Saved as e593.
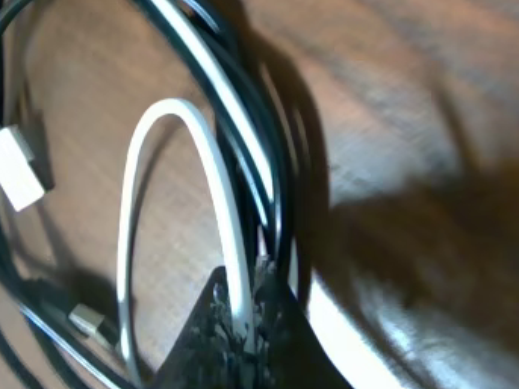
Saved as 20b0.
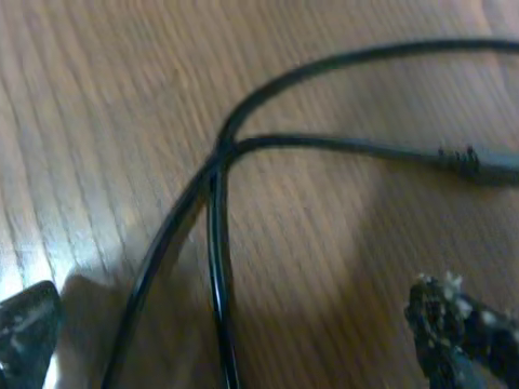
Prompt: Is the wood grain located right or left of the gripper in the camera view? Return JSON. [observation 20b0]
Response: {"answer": "left"}

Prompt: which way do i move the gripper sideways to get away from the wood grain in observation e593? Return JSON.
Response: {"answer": "left"}

